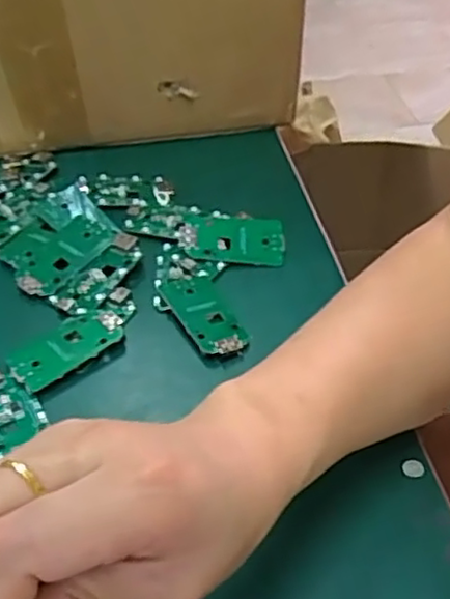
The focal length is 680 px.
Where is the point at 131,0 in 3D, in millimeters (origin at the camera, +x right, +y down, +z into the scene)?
(-56, -177, 460)

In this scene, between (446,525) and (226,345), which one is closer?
(446,525)

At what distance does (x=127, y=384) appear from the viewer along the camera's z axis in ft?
1.191

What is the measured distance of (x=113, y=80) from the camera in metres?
0.492

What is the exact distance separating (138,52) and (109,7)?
1.24 inches

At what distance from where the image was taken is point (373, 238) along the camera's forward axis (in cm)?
94.2

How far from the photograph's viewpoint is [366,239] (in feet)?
3.093

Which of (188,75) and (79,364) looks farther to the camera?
(188,75)

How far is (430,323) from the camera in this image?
299mm

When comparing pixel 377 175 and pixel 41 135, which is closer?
pixel 41 135

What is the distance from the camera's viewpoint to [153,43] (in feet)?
1.575

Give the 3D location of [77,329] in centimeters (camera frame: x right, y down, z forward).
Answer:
(-8.1, 1.8, 38.3)

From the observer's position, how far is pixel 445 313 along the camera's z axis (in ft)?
0.998

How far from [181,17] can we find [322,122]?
833mm

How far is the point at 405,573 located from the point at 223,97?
359mm

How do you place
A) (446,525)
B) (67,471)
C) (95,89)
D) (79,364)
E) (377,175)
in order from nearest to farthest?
(67,471) → (446,525) → (79,364) → (95,89) → (377,175)

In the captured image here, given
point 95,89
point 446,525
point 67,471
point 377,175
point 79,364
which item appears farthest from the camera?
point 377,175

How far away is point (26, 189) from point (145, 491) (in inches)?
13.36

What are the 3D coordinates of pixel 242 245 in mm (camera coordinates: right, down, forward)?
(11, -31, 432)

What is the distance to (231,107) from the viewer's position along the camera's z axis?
521mm

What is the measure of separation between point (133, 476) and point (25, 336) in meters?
0.226

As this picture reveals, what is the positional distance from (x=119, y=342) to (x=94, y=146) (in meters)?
0.198

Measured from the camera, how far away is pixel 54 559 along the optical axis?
0.157m
